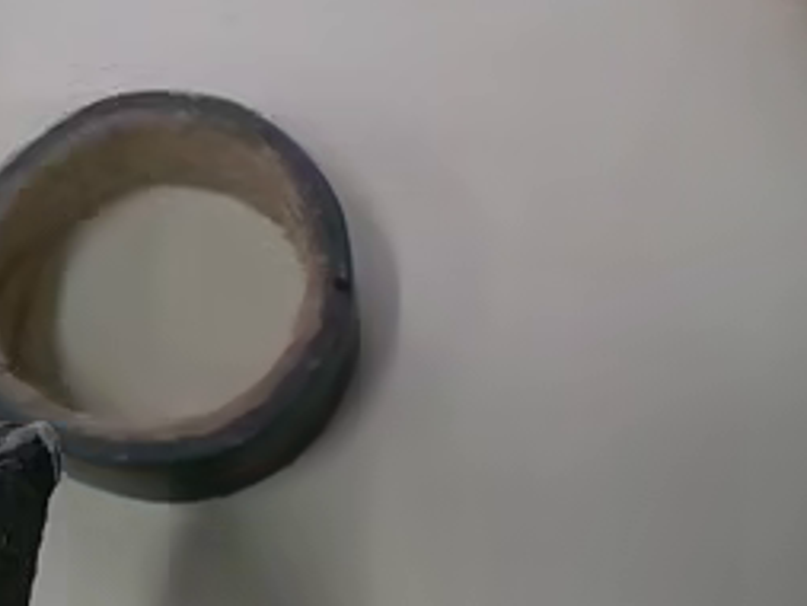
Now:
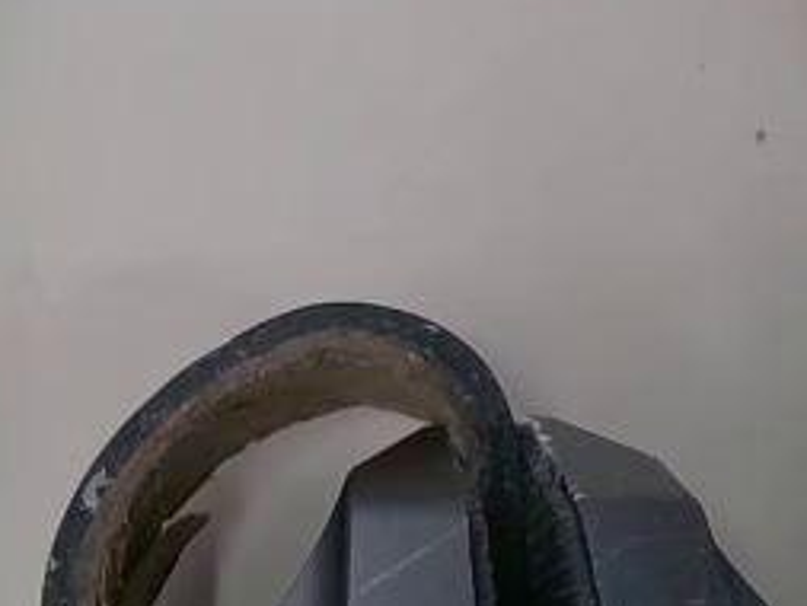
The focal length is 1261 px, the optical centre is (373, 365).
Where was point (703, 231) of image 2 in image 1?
[516, 23]
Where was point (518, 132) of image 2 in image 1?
out of view
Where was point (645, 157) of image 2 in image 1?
out of view
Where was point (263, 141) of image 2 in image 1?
out of view
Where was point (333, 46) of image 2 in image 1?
out of view
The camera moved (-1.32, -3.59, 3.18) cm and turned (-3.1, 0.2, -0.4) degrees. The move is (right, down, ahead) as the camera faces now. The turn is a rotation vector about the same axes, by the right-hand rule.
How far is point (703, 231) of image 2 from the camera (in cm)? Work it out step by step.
Match in image 1: (516, 23)
Lens distortion: small
Without the rotation = (516, 23) rotated by (3.1, -0.2, 0.4) degrees = (517, -50)
Parallax in y = -50 - 231 = -281 px
Pixels from centre = -50 - 365 = -415 px
Depth = (focal length * move down - pixels from centre * move ahead) / parallax = (1261 * (-3.59) - (-415) * 3.18) / (-281) = (-4526.99 - (-1319.7)) / (-281) = -3207.29 / (-281) = 11.4 cm
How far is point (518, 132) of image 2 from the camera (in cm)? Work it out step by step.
Match in image 1: out of view, so can't triangulate
Depth ~ 11.7 cm
